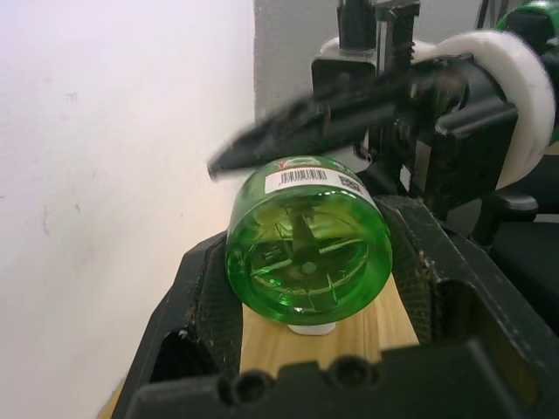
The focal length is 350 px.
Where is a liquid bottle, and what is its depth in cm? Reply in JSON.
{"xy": [307, 249], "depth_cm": 9.1}
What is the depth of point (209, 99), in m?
0.410
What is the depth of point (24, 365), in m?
0.205
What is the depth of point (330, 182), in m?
0.088
